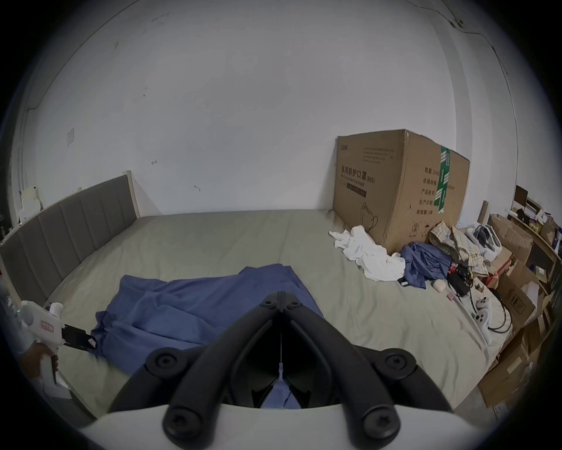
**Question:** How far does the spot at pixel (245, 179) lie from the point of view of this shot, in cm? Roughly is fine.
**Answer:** Looks like 102 cm.

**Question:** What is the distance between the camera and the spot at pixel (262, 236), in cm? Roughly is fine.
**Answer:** Roughly 75 cm from the viewpoint.

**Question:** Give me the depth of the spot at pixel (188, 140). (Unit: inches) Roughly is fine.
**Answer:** Roughly 35 in.

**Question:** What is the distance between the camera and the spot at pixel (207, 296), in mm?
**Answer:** Depth: 401 mm.

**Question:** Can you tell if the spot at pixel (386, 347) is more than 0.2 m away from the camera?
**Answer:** yes

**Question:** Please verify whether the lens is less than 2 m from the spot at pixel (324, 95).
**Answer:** yes

